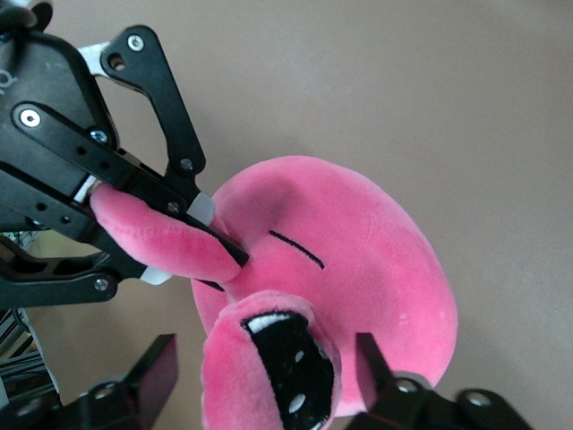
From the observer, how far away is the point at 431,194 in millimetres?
483

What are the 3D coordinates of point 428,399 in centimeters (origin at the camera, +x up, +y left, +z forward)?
(-5.5, -4.2, 10.3)

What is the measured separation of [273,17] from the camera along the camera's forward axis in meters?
0.600

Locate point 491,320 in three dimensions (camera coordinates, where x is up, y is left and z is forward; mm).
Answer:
(-135, -263, 446)

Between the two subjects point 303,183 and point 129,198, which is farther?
point 303,183

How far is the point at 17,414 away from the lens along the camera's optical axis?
9.5 cm

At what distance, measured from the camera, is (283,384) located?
0.441 ft

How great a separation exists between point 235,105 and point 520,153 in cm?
44.6

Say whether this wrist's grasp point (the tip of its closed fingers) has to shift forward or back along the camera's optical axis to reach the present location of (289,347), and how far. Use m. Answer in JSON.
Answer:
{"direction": "back", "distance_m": 0.025}

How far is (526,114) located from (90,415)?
53.9 centimetres

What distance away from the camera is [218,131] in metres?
0.627

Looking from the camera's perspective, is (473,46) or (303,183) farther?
(473,46)

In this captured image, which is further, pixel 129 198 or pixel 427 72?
pixel 427 72

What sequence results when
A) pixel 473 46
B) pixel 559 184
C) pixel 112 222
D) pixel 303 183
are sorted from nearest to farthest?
pixel 112 222, pixel 303 183, pixel 559 184, pixel 473 46

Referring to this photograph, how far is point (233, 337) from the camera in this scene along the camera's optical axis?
136mm

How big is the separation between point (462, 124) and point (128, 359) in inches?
28.17

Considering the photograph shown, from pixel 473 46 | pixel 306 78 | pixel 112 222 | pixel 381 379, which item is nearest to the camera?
pixel 381 379

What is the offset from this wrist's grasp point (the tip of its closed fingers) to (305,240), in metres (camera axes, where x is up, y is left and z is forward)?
(0.048, -0.019, 0.001)

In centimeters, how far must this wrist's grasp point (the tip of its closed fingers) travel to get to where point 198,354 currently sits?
50.6

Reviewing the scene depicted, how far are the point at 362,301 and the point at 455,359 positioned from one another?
0.385 meters

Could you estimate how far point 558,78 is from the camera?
43.5 cm

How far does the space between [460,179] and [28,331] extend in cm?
95.4

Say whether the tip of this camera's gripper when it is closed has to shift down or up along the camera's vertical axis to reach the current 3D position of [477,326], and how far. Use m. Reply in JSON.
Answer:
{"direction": "down", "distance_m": 0.085}

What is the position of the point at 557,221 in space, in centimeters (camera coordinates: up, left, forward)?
(-0.7, -33.3, 42.6)

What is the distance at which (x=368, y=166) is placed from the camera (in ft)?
1.706

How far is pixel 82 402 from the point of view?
10.2 centimetres

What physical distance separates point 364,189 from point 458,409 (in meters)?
0.099
